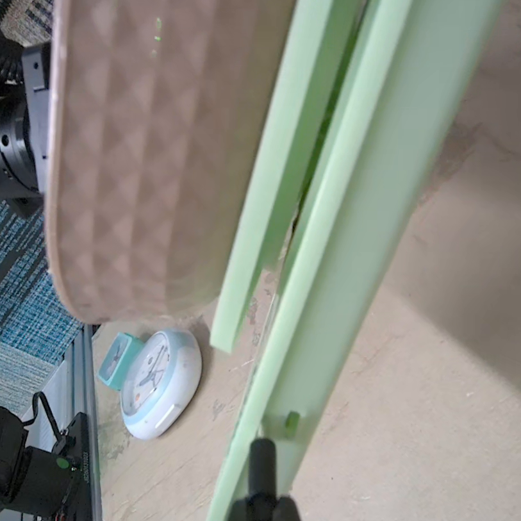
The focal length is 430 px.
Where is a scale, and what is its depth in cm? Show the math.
Pixel: (153, 372)
Edges: (122, 417), (178, 329)
Apparent size = √((178 - 122)² + (417 - 329)²) = 104 px
Physical size ≈ 10.2 cm
Depth = focal length · physical size / apparent size = 430 · 10.2 / 104 = 42.2 cm
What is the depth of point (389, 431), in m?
0.266
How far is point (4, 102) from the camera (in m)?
0.240
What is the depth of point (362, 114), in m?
0.078
